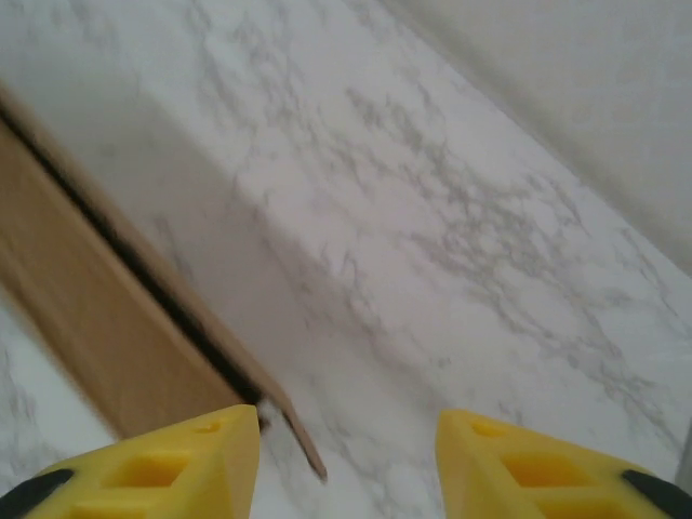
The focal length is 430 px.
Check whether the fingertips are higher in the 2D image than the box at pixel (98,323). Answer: No
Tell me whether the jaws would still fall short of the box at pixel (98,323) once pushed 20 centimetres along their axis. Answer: No
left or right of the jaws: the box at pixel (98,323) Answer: left
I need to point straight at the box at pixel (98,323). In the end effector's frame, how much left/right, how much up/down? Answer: 11.8 centimetres to the left and 3.7 centimetres down
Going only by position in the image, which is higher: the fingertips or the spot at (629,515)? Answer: The fingertips
